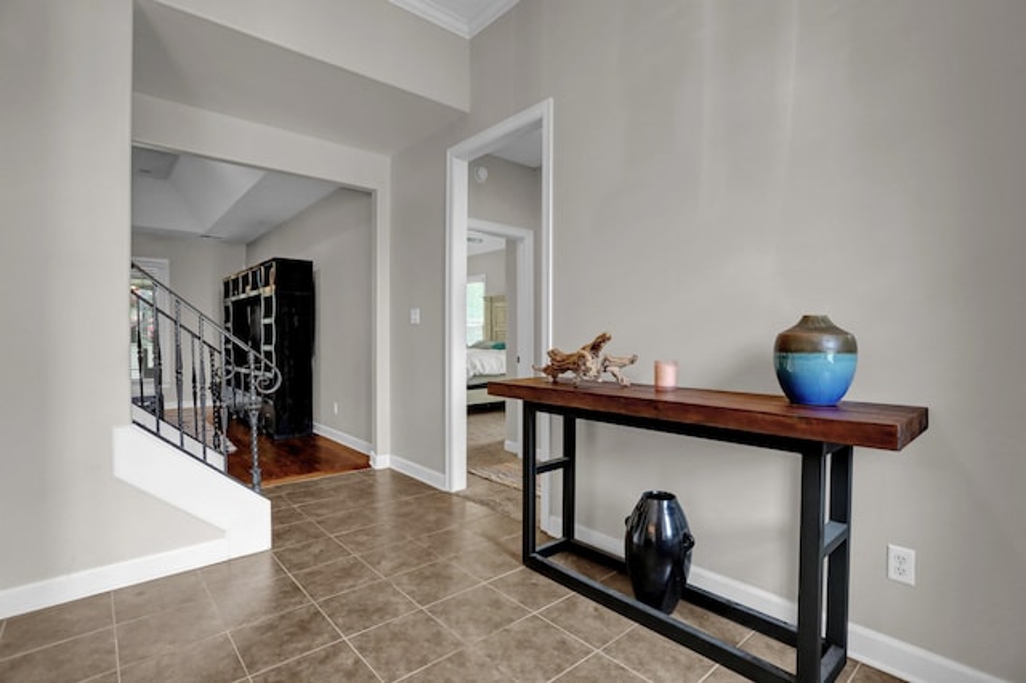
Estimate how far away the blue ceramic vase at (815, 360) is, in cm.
149.7
